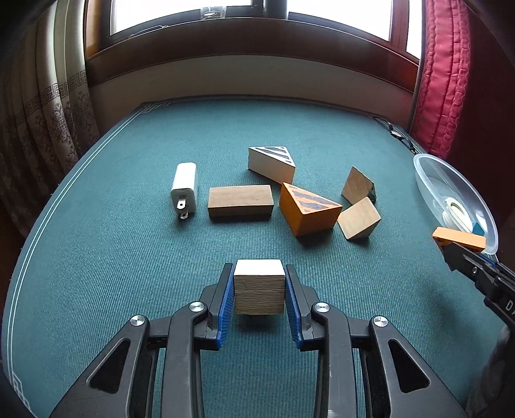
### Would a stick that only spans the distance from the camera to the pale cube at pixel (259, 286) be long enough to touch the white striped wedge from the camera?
No.

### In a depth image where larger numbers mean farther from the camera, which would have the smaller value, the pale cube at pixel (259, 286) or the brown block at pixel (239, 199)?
The pale cube.

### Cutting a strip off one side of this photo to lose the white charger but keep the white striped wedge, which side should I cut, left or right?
Left.

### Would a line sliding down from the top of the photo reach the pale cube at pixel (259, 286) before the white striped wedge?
No.

